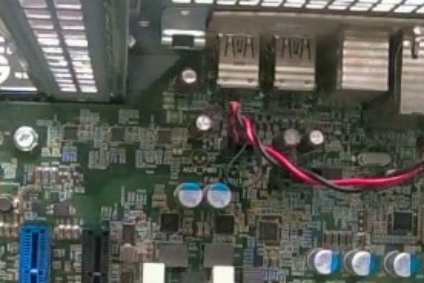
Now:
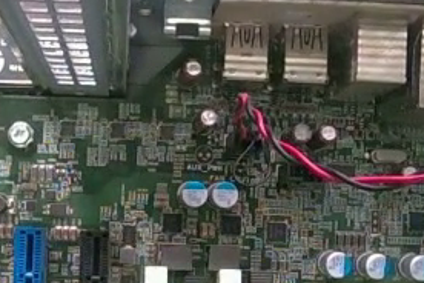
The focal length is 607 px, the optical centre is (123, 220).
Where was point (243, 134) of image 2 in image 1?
[235, 139]
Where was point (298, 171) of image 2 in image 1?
[288, 173]
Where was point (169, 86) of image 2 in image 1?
[166, 93]
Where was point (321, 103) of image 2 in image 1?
[310, 109]
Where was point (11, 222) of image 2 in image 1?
[17, 221]
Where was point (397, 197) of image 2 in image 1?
[381, 198]
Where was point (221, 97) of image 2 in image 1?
[216, 103]
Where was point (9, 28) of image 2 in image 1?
[18, 42]
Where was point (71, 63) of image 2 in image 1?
[74, 73]
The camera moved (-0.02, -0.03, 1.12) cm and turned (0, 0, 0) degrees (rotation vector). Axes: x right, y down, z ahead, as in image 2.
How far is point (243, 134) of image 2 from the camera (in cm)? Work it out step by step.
Match in image 1: (235, 139)
Lens distortion: small
With the camera's turn undone = (235, 139) rotated by (0, 0, 0) degrees = (235, 139)
Shift in x = 235 - 243 = -8 px, too small to triangulate
Depth ≈ 17.4 cm
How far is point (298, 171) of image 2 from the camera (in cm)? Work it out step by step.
Match in image 1: (288, 173)
Lens distortion: small
With the camera's turn undone = (288, 173) rotated by (0, 0, 0) degrees = (288, 173)
Shift in x = 288 - 298 = -10 px
Pixels from centre = 288 - 123 = 165 px
Depth = (focal length × move right - pixels from centre × move ahead) / shift = (607 × (-0.02) - 165 × 1.12) / (-10) = (-12.14 - 184.8) / (-10) = -196.94 / (-10) = 19.7 cm
